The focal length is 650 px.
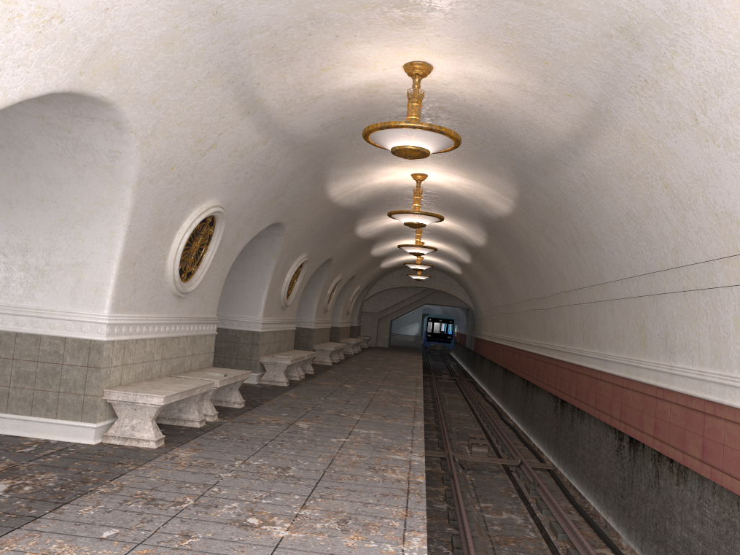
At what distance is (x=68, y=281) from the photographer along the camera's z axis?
6.22 m

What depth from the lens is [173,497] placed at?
15.3ft

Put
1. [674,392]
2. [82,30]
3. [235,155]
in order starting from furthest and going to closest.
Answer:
[235,155]
[674,392]
[82,30]

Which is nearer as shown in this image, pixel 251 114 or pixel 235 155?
pixel 251 114

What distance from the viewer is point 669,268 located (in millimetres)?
6482

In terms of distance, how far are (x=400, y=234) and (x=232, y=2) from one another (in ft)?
47.3

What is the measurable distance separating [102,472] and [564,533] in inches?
213

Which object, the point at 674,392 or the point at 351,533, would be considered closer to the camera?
the point at 351,533

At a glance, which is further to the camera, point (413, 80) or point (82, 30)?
point (413, 80)

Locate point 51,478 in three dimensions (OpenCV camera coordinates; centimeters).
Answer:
(-240, 151, 487)

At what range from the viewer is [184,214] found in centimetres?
720

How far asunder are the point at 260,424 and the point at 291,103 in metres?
3.84

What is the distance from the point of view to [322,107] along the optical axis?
7.40 m

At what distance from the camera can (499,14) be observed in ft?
17.1

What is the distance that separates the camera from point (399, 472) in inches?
240

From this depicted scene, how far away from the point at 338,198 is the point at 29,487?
8132mm

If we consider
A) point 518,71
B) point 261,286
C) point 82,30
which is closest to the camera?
point 82,30

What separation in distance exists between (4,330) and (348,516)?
392 centimetres

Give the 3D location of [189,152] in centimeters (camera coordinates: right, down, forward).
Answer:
(-179, -123, 640)

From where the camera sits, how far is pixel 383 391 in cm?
1280

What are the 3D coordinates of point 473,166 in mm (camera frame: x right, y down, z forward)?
(1605, -1718, 10025)

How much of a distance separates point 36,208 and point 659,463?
22.7 ft

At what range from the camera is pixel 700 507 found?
5988mm
